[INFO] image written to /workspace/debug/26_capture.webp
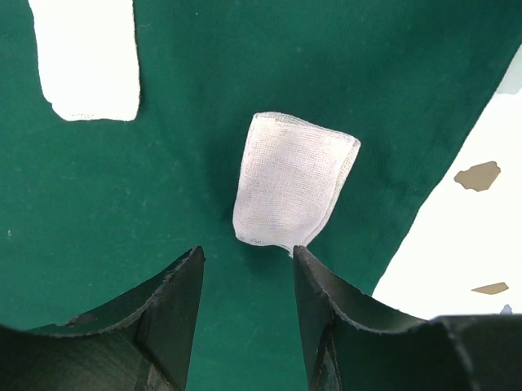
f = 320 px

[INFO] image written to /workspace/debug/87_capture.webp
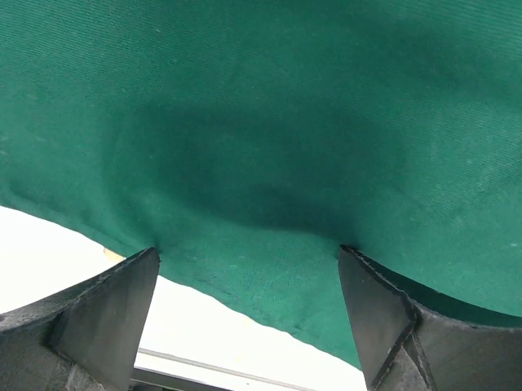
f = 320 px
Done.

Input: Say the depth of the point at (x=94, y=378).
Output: 0.089 m.
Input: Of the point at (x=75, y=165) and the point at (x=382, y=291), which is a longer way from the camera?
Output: The point at (x=75, y=165).
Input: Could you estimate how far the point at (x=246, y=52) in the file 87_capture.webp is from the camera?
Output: 0.092 m.
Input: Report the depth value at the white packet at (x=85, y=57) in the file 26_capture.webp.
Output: 0.136 m.
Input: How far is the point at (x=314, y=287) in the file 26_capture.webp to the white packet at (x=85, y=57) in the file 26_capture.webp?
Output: 0.134 m.
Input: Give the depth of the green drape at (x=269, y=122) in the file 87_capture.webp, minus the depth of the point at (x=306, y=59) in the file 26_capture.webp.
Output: -0.026 m.
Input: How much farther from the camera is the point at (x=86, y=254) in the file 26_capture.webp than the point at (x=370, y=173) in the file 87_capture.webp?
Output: 0.073 m.
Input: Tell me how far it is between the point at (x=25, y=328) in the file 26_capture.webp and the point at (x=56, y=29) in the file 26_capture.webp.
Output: 0.202 m.
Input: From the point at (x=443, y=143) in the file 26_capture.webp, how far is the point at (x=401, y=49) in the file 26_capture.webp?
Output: 0.044 m.
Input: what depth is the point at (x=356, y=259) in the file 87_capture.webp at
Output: 0.122 m.
